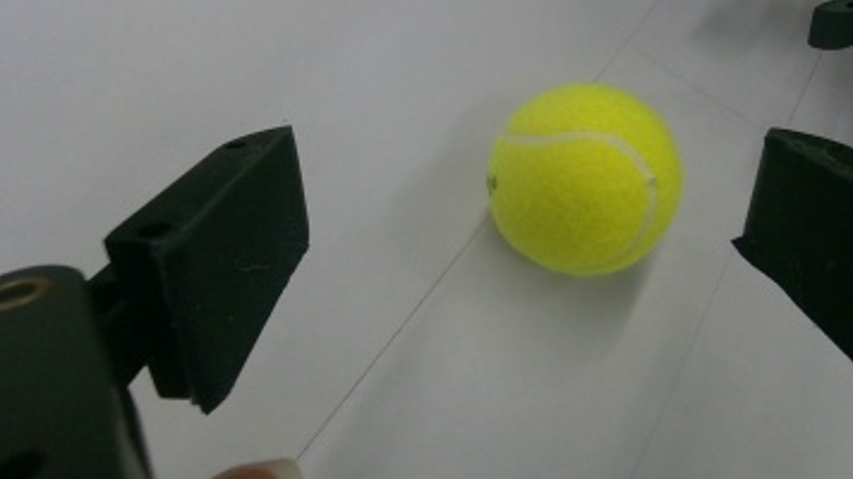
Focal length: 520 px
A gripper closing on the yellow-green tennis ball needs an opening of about 6.2cm.
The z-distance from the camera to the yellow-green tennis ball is 15.3cm.
